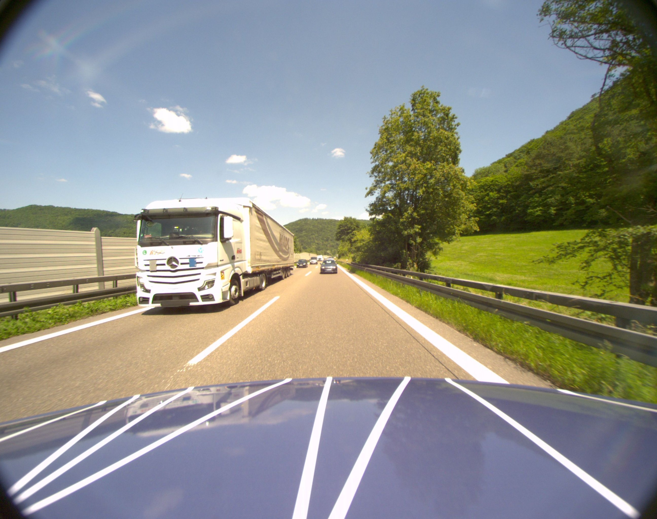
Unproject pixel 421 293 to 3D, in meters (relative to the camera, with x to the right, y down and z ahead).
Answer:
(3.08, 1.05, 7.74)

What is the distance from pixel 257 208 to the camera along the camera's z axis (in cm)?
1063

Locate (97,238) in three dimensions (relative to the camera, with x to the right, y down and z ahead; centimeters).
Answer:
(-1038, -107, 1032)

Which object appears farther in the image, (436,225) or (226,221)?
(436,225)

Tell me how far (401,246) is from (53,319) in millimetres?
18074

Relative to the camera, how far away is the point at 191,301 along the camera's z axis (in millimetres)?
6719

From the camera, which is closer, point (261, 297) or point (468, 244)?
point (261, 297)

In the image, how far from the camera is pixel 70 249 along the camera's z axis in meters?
9.46

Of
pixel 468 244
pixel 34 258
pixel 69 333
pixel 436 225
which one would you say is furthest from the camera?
pixel 468 244

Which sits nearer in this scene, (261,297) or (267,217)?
(261,297)

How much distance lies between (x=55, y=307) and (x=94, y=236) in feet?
17.5

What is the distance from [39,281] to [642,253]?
19.3 m

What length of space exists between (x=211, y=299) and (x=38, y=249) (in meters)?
7.88

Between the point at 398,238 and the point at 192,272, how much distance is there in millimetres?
15187

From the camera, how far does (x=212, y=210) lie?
7.03 m

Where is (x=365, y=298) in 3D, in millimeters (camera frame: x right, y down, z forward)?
(1440, 1470, 9402)

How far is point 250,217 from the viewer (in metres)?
9.64

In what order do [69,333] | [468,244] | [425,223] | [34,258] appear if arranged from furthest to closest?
[468,244], [425,223], [34,258], [69,333]

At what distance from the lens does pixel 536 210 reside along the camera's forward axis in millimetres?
73043

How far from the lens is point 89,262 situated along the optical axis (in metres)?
10.1

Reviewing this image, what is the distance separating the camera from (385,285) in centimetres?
1120

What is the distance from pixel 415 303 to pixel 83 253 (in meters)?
13.6

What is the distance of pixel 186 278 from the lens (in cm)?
662
